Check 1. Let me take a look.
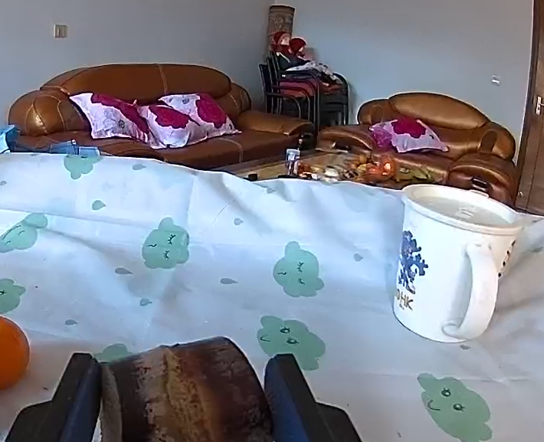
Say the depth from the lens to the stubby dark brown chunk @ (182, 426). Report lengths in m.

roughly 0.10 meters

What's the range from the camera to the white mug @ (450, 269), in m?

roughly 0.31 meters

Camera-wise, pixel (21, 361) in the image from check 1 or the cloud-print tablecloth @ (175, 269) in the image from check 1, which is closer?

pixel (21, 361) in the image from check 1

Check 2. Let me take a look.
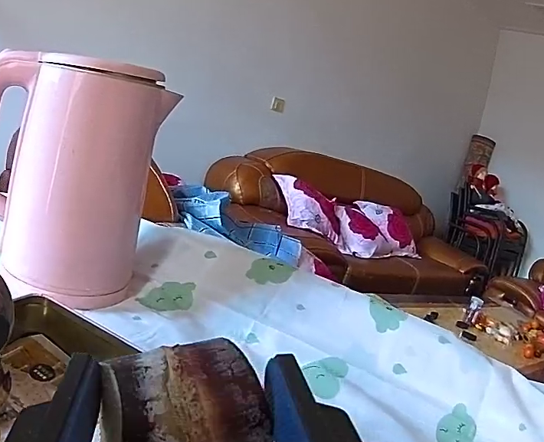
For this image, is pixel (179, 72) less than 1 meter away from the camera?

no

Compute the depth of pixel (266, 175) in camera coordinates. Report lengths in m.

roughly 2.69 meters

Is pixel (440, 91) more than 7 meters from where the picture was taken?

no

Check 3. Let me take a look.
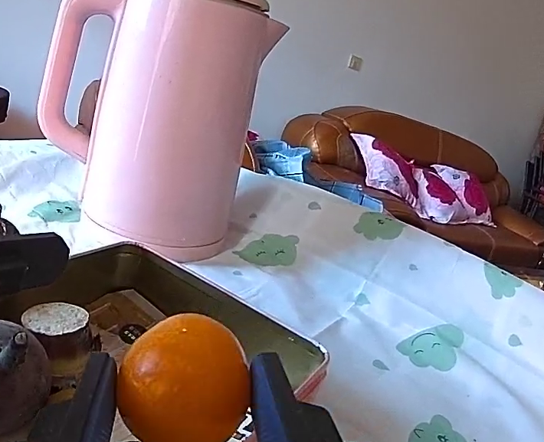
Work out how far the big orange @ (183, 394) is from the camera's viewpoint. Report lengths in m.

roughly 0.10 meters

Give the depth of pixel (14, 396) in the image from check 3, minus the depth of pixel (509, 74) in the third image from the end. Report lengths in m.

-3.41 meters

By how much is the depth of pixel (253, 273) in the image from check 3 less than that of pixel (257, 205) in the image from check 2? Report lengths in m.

2.19 meters

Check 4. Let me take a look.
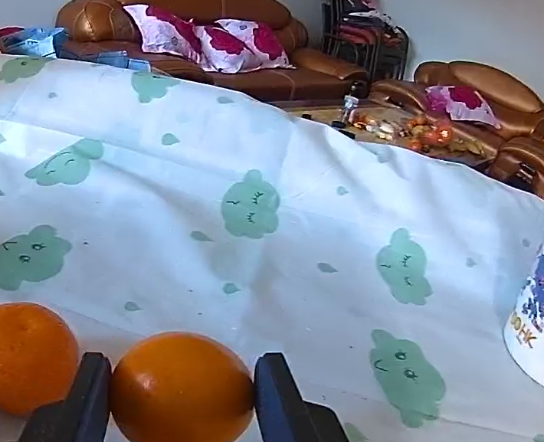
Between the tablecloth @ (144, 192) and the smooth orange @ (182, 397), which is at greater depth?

the tablecloth

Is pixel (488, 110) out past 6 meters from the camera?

no

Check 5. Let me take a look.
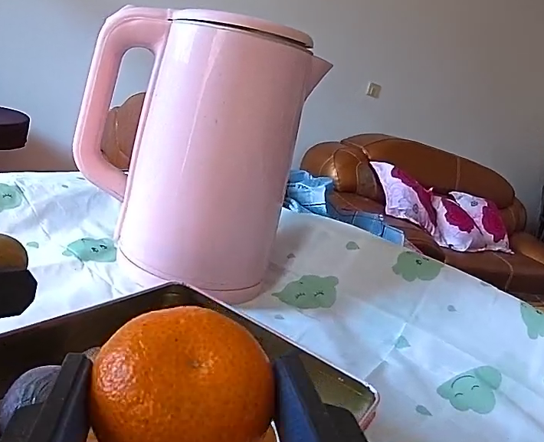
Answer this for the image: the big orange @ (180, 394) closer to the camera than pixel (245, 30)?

yes

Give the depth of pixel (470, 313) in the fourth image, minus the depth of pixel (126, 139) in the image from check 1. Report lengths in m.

-2.01 meters

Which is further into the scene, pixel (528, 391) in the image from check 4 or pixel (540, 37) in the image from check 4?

pixel (540, 37) in the image from check 4

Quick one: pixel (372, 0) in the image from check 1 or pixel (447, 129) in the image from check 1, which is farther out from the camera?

pixel (372, 0) in the image from check 1

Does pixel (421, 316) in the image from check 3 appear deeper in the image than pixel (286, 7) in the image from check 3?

no

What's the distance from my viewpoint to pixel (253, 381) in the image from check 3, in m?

roughly 0.11 meters

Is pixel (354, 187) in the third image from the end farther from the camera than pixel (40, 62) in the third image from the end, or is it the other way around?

pixel (40, 62) in the third image from the end

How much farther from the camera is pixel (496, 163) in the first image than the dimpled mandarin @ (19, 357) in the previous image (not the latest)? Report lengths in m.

3.02 meters

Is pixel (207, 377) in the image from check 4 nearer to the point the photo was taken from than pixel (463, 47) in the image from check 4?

yes

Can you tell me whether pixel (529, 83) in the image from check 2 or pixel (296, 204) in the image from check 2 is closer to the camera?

pixel (296, 204) in the image from check 2

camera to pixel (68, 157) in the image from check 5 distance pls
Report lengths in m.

roughly 2.27 meters

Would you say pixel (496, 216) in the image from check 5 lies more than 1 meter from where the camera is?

yes

